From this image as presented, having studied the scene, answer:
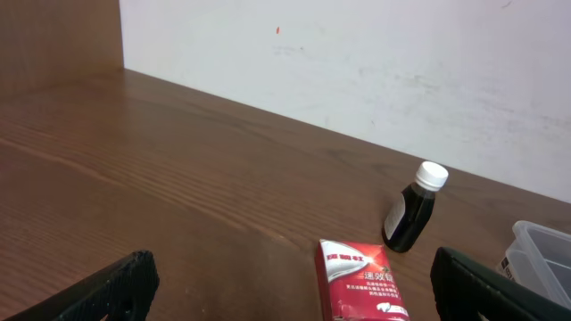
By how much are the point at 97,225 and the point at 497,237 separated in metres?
0.518

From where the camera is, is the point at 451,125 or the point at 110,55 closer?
the point at 451,125

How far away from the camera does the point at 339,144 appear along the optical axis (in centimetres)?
57.0

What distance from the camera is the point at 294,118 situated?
24.50 inches

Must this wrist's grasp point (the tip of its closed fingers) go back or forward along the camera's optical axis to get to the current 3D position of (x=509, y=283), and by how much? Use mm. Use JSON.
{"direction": "back", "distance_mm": 27}

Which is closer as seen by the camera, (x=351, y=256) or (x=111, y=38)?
(x=351, y=256)

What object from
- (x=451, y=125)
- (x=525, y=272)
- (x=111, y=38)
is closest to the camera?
(x=525, y=272)

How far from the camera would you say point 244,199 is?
37.8 centimetres

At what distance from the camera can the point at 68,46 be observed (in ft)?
1.768

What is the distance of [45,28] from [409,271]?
0.678m

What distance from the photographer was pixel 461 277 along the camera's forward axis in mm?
74

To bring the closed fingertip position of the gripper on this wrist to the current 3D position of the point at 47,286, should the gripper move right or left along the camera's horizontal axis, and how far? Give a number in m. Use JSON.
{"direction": "left", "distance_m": 0.197}

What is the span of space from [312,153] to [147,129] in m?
0.280

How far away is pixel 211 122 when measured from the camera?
0.540 metres

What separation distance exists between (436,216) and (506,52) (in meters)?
0.296

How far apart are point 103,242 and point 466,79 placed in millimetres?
583

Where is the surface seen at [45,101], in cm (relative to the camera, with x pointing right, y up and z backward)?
(-41.0, 10.2, -48.5)

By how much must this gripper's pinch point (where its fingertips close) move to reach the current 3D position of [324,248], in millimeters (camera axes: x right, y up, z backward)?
(37, -53, -195)

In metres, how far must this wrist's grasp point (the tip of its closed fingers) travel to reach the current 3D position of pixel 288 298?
0.202

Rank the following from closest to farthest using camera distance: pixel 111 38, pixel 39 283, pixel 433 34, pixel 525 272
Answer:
pixel 39 283
pixel 525 272
pixel 433 34
pixel 111 38

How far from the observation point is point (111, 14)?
601 mm

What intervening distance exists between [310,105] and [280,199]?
0.890 ft

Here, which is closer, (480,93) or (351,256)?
(351,256)

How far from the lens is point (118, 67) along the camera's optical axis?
662 mm

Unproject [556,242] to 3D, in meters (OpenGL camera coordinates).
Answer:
(0.259, -0.079, -0.277)

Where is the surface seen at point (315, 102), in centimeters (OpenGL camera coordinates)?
(5.6, 12.0, -59.4)

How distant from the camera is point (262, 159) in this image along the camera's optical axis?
0.470 metres
